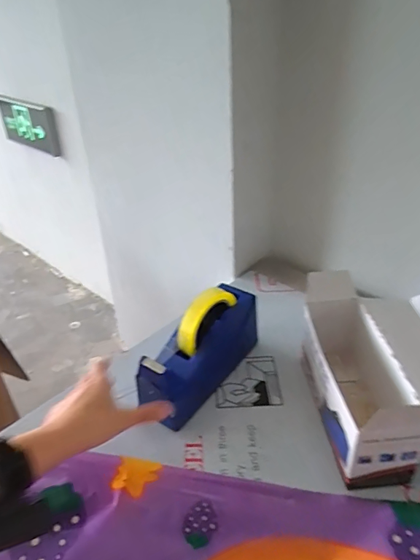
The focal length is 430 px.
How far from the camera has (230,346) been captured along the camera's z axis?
0.58 meters

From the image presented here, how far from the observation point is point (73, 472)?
49.6 centimetres

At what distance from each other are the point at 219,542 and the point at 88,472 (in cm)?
16.6

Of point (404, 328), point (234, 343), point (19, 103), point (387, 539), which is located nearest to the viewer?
point (387, 539)

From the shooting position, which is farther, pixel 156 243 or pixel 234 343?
pixel 156 243

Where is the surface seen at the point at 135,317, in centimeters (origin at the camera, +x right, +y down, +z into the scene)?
(-38.5, 19.5, 220.3)

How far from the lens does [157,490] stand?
0.47 metres

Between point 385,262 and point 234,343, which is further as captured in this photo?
point 385,262

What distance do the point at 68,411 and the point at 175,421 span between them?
0.468 ft

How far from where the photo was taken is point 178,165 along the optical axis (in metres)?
1.61

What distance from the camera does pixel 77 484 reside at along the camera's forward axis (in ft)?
1.57

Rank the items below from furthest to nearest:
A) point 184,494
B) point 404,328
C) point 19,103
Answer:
1. point 19,103
2. point 404,328
3. point 184,494

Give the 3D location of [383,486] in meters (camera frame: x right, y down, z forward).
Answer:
(0.195, 0.232, 0.479)

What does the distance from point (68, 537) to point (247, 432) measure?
0.23m

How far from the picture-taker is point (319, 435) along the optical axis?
1.742 feet

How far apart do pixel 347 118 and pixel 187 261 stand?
1326 mm

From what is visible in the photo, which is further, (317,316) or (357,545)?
(317,316)

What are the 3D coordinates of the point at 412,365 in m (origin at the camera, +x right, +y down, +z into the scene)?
(0.325, 0.138, 0.684)

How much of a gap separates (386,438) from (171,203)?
4.841ft

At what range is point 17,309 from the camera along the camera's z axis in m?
1.56

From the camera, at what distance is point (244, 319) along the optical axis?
606 millimetres

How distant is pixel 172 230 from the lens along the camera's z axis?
6.250 ft

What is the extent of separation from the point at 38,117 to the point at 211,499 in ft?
4.27
